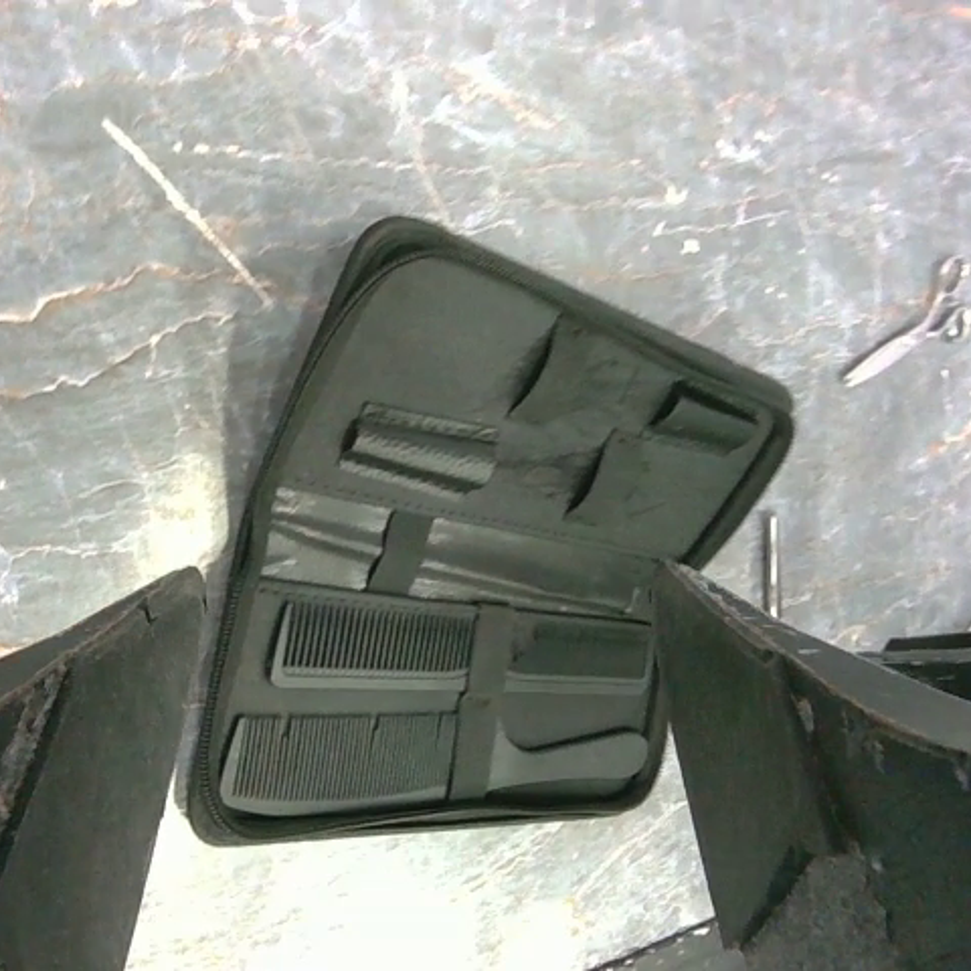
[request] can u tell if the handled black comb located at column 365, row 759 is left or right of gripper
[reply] left
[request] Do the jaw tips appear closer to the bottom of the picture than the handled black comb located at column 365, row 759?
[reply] no
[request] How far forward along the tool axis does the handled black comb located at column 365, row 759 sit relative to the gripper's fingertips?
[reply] 2.5 cm
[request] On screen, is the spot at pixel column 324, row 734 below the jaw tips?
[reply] yes
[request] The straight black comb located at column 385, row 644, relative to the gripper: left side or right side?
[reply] left
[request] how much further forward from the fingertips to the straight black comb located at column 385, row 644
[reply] 5.8 cm
